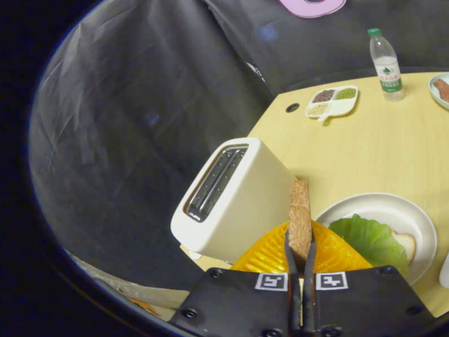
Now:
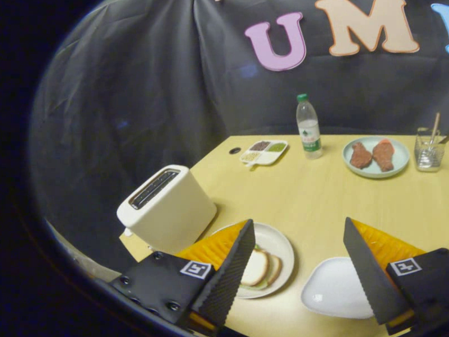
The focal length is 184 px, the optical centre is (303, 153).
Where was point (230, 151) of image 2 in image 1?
[287, 109]
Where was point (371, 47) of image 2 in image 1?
out of view
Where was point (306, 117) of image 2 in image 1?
[383, 54]
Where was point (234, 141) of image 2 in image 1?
[286, 97]
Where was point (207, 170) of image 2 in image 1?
[267, 137]
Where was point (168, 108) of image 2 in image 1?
[197, 82]
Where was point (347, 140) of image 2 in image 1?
[426, 77]
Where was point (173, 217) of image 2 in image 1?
[253, 209]
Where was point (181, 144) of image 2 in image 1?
[225, 116]
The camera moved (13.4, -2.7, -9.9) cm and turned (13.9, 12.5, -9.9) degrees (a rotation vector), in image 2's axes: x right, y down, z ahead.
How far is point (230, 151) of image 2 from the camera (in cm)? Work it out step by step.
Match in image 1: (287, 109)
Lens distortion: too large to triangulate
Depth by eye ≈ 76.7 cm
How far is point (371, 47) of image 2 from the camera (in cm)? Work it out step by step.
Match in image 1: out of view, so can't triangulate
Depth by eye ≈ 55.0 cm
